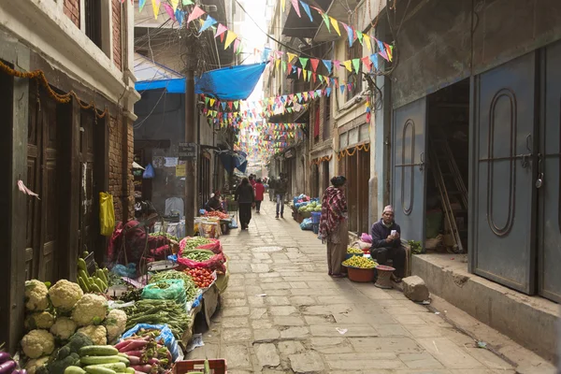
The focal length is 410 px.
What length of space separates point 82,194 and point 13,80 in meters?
2.29

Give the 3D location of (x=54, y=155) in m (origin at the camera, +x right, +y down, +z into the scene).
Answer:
(-2.57, -0.36, 4.71)

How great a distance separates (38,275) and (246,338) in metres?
2.36

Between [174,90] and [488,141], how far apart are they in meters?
10.2

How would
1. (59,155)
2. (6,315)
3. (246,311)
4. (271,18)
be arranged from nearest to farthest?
(6,315), (59,155), (246,311), (271,18)

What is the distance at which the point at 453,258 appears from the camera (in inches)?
289

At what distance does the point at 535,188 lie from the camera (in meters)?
4.77

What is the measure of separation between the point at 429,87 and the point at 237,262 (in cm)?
542

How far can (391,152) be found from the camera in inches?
372

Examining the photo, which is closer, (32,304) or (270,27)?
(32,304)

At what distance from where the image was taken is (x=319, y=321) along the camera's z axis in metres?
5.52

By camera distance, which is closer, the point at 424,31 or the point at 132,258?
the point at 132,258

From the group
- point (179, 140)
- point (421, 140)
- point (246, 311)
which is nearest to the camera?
point (246, 311)

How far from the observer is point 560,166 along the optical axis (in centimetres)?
439

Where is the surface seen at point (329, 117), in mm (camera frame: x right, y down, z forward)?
(2011, -2854, 16969)

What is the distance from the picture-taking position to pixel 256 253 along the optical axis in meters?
10.5

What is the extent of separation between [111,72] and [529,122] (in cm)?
572

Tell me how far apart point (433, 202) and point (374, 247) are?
1502 millimetres

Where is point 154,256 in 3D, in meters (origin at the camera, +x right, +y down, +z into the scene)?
(-2.09, 1.16, 6.89)

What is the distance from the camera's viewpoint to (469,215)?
616 centimetres

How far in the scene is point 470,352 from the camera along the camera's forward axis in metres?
4.55

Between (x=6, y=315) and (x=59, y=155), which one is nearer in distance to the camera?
(x=6, y=315)

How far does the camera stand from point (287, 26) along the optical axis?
59.9ft
